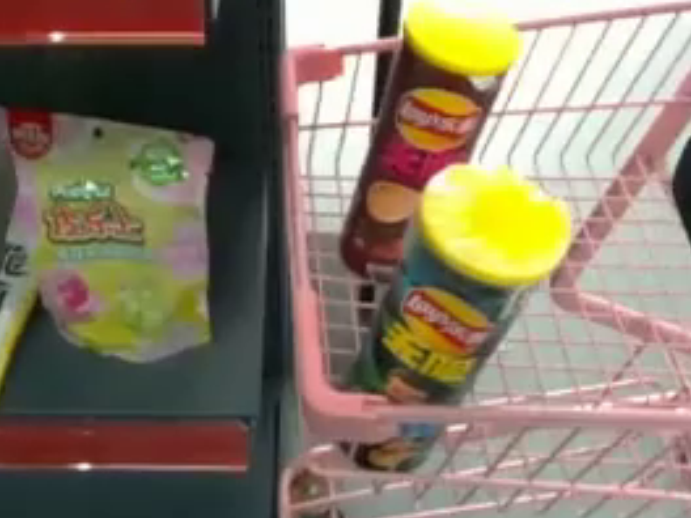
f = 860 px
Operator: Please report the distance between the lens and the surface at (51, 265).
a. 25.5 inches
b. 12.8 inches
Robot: a.
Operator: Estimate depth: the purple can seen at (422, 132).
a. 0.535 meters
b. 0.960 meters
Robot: a.
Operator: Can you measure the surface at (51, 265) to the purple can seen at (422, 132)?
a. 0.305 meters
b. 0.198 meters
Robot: a.
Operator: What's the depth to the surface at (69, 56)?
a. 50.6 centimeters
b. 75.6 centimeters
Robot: b.
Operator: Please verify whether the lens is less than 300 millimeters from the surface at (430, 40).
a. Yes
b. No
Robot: b.
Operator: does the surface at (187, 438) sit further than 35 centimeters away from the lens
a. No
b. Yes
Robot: b.
